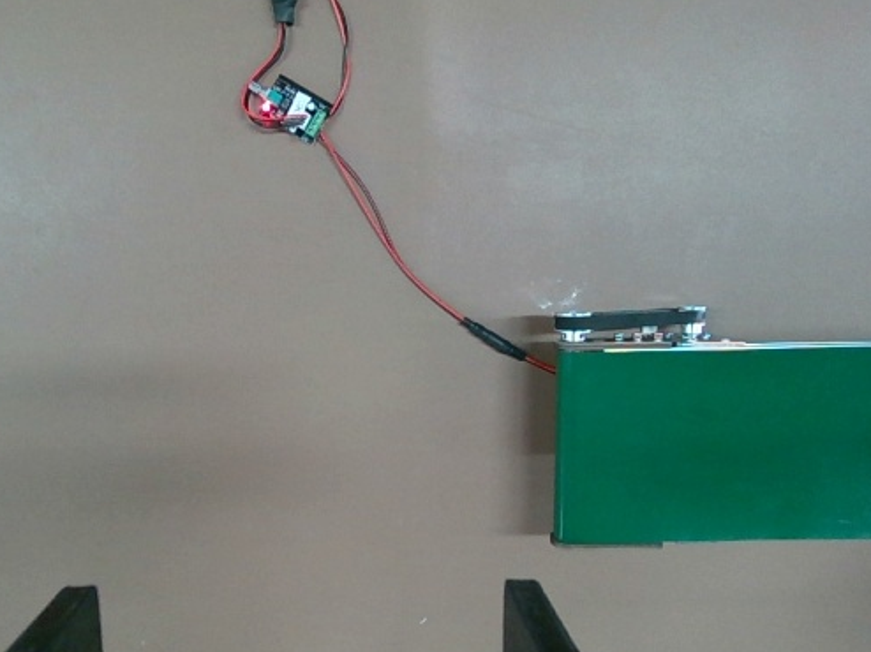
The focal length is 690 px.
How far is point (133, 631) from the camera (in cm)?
61.0
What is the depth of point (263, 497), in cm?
59.0
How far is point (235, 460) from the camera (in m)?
0.587
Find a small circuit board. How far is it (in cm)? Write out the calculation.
Location: (286, 96)
Edge pixels: (269, 93), (321, 125)
Apparent size = sqrt((321 - 269)**2 + (125 - 93)**2) = 61 px
Real size ~ 4.8 cm
Depth = focal length * real size / apparent size = 690 * 4.8 / 61 = 54.3 cm
